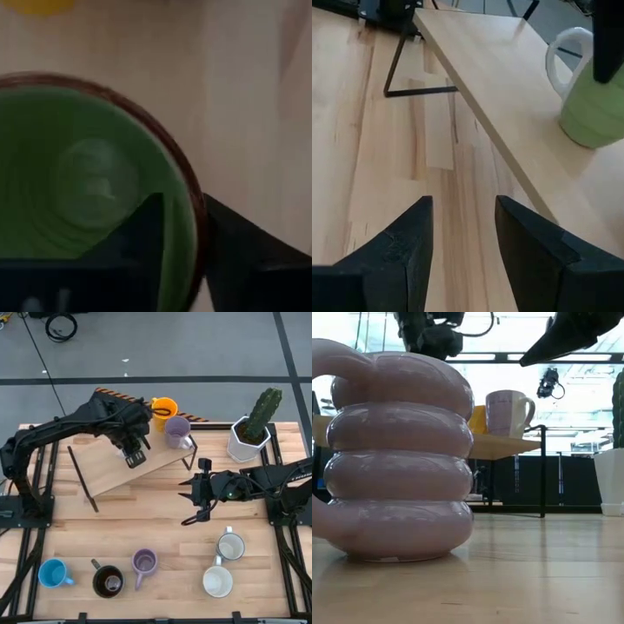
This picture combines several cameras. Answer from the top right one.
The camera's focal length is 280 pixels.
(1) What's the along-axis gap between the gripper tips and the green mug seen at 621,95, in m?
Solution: 0.142 m
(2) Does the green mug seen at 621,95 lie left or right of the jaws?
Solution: right
